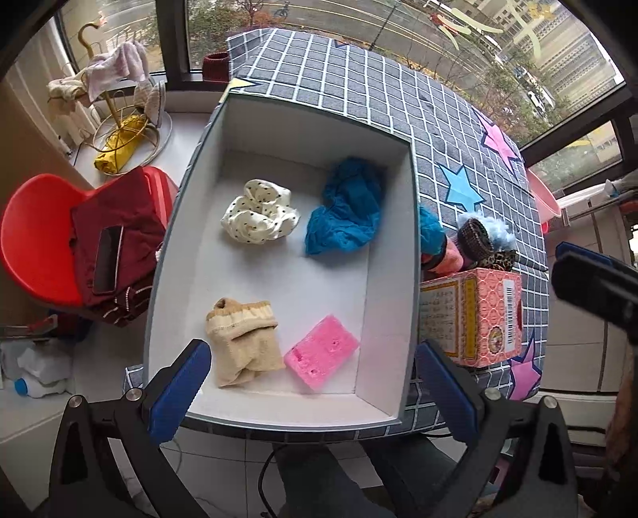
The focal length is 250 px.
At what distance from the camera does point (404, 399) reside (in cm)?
17.4

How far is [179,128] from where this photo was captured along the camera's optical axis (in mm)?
812

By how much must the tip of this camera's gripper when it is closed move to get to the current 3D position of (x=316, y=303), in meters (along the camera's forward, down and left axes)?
(0.136, -0.001, -0.003)

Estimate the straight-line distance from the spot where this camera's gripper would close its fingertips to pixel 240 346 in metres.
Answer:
0.104

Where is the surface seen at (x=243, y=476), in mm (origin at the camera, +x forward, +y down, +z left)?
(656, 774, 265)

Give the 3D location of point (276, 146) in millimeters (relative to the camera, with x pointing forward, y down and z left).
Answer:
(265, -150, 43)

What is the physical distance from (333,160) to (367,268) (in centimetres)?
14.0

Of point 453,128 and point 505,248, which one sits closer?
point 505,248

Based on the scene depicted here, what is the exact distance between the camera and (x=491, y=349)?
0.471 ft

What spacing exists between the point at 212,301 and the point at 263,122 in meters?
0.198

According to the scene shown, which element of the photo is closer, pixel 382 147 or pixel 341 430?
pixel 341 430

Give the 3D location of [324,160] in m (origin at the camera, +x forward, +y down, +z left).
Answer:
(0.282, -0.138, -0.015)

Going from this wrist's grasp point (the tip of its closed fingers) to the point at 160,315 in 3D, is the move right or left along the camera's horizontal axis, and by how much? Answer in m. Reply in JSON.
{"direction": "left", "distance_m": 0.112}

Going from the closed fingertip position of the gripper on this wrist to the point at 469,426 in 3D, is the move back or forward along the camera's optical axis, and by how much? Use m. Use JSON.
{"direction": "back", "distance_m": 0.075}

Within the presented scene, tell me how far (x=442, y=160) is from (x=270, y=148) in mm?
313

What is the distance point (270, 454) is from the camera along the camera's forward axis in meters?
0.678

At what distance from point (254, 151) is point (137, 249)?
1.166ft

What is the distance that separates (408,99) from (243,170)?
388 mm

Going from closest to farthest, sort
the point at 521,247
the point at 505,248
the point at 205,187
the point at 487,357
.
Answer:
1. the point at 487,357
2. the point at 205,187
3. the point at 505,248
4. the point at 521,247

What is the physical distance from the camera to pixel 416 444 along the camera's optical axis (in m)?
0.375

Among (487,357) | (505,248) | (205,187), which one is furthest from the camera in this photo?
(505,248)

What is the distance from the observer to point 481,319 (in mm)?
147

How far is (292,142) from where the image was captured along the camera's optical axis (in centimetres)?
25.5

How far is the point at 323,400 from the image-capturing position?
232 millimetres

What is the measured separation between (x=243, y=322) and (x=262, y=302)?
0.097 ft

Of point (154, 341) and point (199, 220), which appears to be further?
point (199, 220)

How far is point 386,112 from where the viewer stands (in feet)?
1.179
